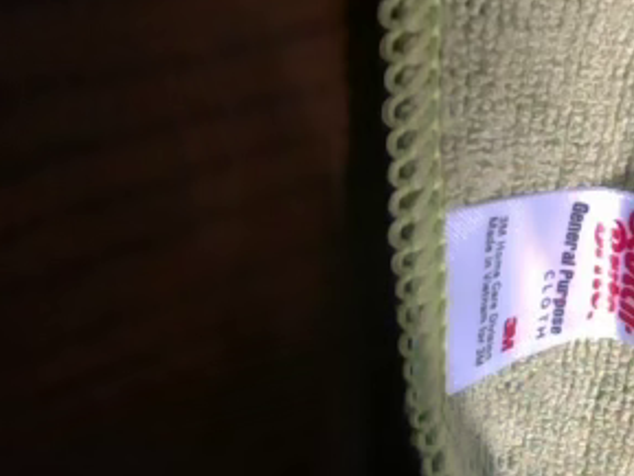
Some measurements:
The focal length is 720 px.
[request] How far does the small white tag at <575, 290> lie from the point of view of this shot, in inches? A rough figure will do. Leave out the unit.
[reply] 3
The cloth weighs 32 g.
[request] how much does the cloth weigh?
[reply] 32 g
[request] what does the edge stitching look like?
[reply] a row of small loops
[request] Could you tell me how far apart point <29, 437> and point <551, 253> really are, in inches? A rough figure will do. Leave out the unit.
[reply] 2
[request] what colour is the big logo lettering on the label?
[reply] The big logo lettering is red.
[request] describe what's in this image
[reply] A pale green general purpose cloth with a printed label lies on the right, next to a dark brown surface.
